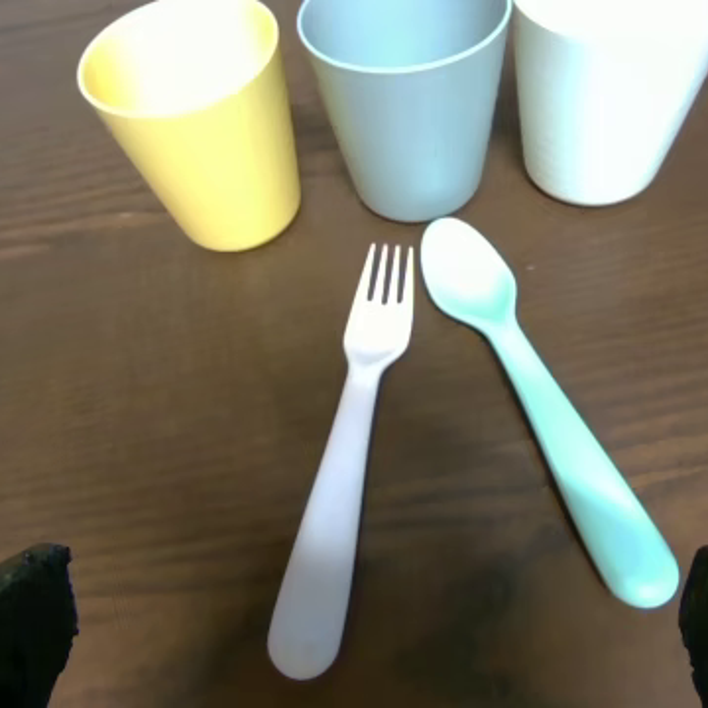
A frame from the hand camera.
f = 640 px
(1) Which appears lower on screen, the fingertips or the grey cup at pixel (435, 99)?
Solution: the fingertips
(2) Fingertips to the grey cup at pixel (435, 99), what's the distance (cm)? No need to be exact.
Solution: 18 cm
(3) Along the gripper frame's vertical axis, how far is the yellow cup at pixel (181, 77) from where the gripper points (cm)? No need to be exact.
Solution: 6 cm up
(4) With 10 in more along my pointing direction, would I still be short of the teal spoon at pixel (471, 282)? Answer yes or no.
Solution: no
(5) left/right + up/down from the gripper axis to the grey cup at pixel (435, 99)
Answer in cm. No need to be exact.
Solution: 2 cm right, 5 cm up
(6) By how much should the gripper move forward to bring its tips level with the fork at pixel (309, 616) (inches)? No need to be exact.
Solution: 3 in
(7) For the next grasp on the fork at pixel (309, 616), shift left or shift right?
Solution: left
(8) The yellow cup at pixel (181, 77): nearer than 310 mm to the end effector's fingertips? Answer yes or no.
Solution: yes
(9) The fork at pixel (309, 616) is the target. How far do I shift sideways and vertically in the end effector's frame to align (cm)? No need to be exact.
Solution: 2 cm left, 9 cm down
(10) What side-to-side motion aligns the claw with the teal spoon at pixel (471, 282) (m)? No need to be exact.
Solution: 0.04 m right
